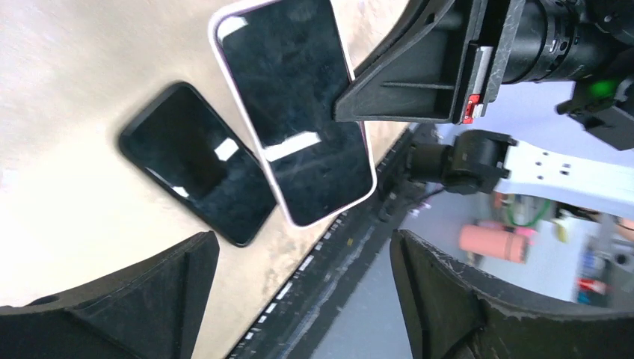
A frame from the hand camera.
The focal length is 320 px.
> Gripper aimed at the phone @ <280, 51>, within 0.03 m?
no
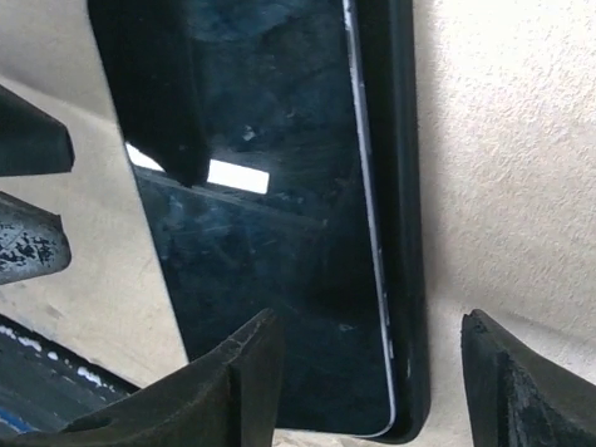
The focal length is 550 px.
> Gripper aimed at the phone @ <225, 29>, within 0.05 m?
no
